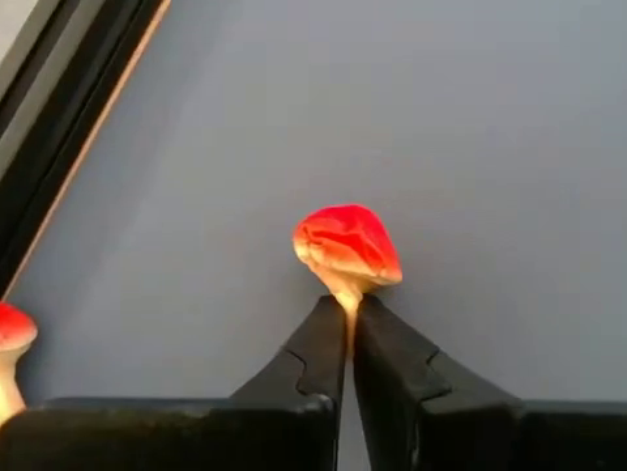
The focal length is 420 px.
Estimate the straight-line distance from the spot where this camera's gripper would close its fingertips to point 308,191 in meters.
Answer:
0.036

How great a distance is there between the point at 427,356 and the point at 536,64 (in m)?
0.097

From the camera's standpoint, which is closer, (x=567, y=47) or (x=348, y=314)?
(x=348, y=314)

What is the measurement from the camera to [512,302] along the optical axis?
0.356ft

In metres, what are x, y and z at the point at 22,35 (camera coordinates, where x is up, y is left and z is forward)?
(0.057, 0.084, 0.121)

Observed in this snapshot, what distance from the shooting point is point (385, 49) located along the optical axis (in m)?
0.127

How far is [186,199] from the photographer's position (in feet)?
0.402

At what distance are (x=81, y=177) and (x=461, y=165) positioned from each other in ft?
0.366

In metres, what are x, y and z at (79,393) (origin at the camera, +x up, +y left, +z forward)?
(-0.043, 0.064, 0.114)

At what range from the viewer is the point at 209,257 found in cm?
11.8

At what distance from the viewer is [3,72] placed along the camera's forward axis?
0.390 feet

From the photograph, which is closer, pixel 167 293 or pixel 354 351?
pixel 354 351

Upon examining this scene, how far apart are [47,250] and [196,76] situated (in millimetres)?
68

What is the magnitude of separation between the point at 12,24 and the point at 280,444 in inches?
5.73

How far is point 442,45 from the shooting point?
0.125 metres

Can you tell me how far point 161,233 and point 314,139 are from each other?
0.169 ft

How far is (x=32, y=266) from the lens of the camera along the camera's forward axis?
0.123 meters

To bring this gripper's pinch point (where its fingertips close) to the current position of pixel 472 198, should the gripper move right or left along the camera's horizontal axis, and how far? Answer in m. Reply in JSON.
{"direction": "right", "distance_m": 0.033}

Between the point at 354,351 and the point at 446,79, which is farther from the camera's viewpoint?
the point at 446,79

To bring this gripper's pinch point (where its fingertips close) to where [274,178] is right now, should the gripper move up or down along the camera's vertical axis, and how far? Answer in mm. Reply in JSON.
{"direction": "up", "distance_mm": 37}

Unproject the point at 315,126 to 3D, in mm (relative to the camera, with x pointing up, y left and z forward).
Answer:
(32, -1, 124)

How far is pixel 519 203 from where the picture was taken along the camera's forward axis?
0.373 feet

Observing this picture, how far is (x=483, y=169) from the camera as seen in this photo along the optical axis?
11.6 centimetres

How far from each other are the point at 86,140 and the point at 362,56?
8.8 cm

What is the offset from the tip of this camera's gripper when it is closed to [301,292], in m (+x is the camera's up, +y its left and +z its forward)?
(0.005, 0.013, 0.005)
